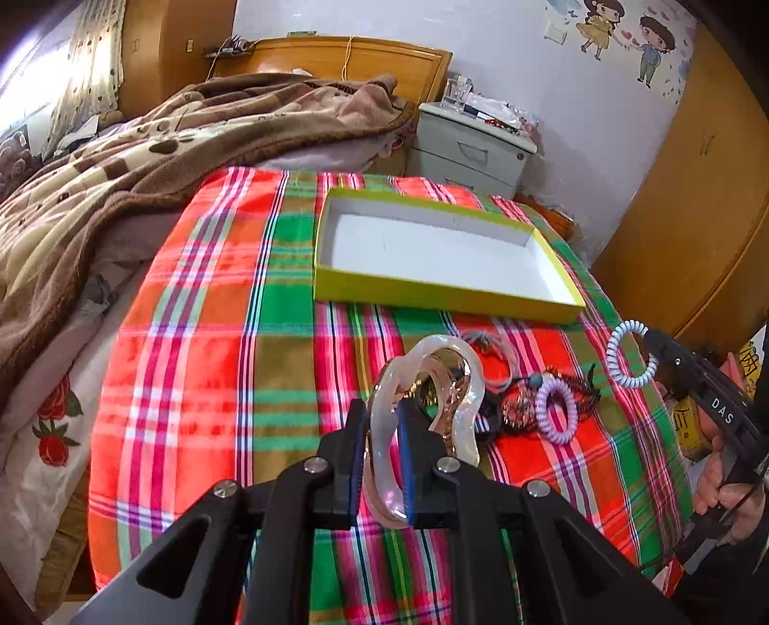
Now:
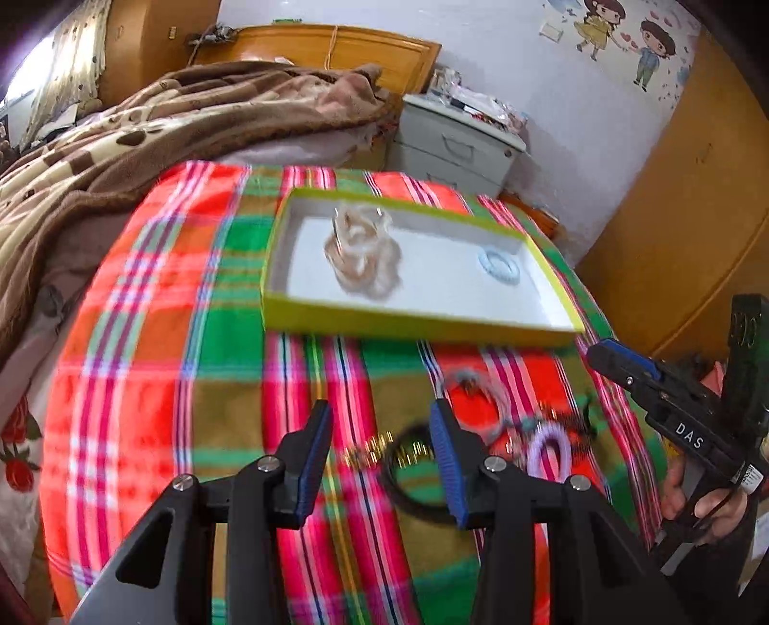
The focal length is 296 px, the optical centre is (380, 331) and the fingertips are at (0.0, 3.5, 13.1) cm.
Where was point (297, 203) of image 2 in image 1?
[334, 200]
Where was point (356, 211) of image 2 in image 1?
[384, 208]
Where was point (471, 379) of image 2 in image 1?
[485, 339]
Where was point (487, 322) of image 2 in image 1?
[499, 293]
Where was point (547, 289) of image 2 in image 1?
[551, 271]
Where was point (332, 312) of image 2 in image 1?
[372, 281]
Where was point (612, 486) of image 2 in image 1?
[619, 446]
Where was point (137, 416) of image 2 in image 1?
[203, 365]
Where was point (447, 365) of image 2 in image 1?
[465, 329]
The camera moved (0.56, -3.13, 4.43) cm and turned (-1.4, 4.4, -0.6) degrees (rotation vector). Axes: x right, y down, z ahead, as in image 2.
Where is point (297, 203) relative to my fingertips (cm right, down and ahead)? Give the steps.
In image 1: (334, 200)
Lens distortion: too large to triangulate
Depth by eye ≈ 25.9 cm
Right of the camera ≈ -8.0 cm
Down from the camera ≈ -12.4 cm
Offset = (right, down, depth) - fingertips = (-8.0, -12.4, 25.9) - (0.0, 3.5, 13.1) = (-8.0, -15.9, 12.8) cm
Between the fingers? no
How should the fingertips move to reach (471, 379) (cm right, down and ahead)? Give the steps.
In image 1: (485, 339)
Lens distortion: small
Without the rotation = (485, 339) rotated by (1.4, -4.4, 0.6) degrees = (460, 333)
Shift in y = 333 - 379 = -46 px
Pixels from centre = 333 - 331 = 2 px
Depth = (focal length × move down - pixels from centre × move ahead) / shift = (296 × (-3.13) - 2 × 4.43) / (-46) = (-926.48 - 8.86) / (-46) = -935.34 / (-46) = 20.3 cm
Right of the camera ≈ 6.5 cm
Down from the camera ≈ 3.4 cm
Offset = (right, down, depth) - fingertips = (6.5, 3.4, 20.3) - (0.0, 3.5, 13.1) = (6.5, -0.1, 7.2) cm
Between the fingers? no
